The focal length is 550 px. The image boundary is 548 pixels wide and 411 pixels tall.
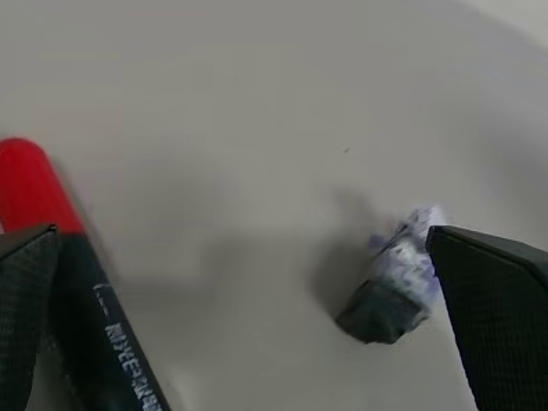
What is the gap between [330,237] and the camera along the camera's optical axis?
14.5 centimetres

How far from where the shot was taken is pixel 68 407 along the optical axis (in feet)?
0.349

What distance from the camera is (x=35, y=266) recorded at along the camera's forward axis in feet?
0.273

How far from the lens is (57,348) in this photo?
100 millimetres

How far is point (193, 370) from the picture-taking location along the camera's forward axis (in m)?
0.115

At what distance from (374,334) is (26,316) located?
74 millimetres

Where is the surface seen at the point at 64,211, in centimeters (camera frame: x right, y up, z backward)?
(-4.4, -0.1, -11.0)

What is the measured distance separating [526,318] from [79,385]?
0.074m

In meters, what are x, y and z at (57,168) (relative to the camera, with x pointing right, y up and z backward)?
(-0.053, 0.009, -0.128)

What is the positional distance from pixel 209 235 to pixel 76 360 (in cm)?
4.6

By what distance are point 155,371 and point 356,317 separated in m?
0.046

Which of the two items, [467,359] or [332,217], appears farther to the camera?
[332,217]

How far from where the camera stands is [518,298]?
79 mm

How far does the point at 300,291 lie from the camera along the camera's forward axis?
13.3cm

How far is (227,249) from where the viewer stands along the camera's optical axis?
0.436 feet

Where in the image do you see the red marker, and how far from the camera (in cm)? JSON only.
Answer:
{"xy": [68, 294], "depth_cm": 10.1}

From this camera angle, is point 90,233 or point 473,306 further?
point 90,233
